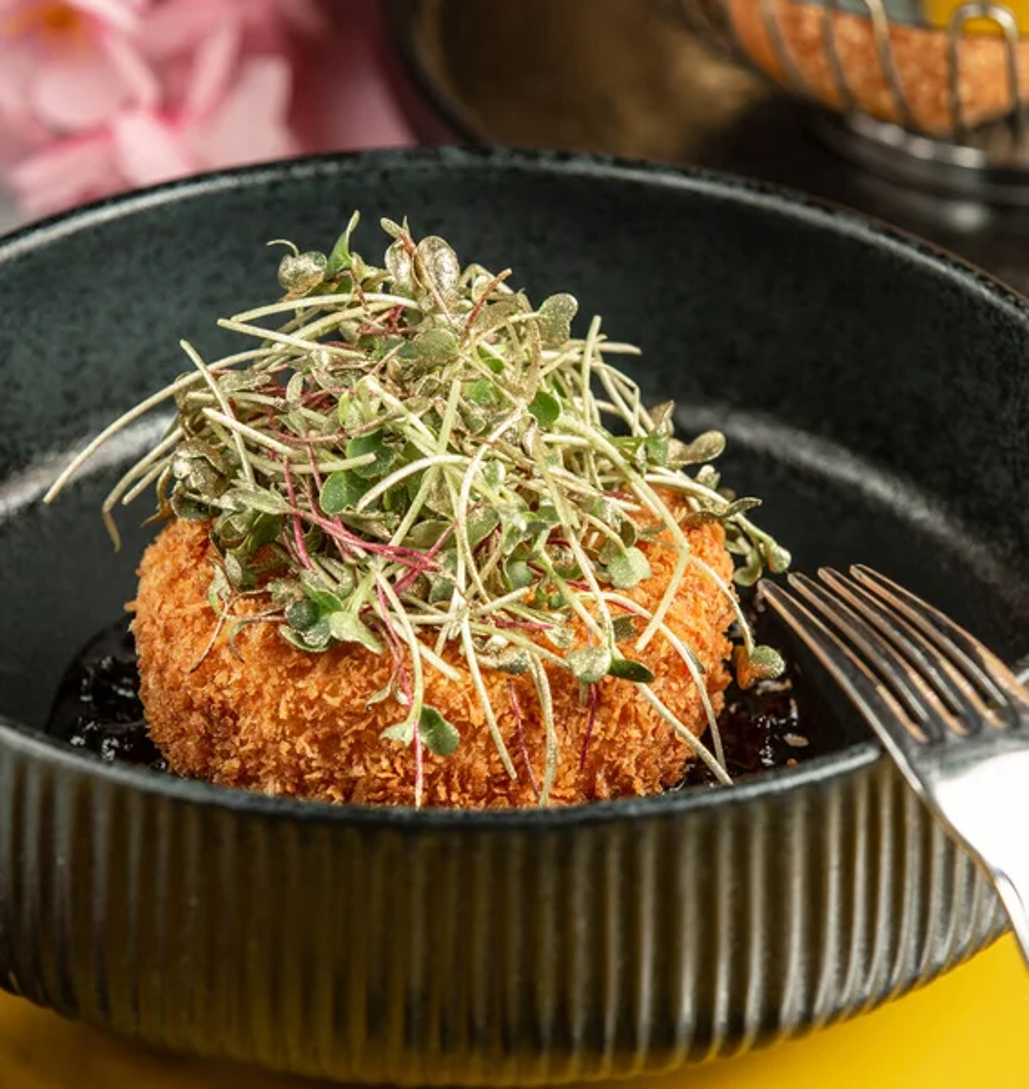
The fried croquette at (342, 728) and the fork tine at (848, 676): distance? 2.6 inches.
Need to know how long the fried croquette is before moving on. 2.9 inches.
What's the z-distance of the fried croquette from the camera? 13.7 inches.
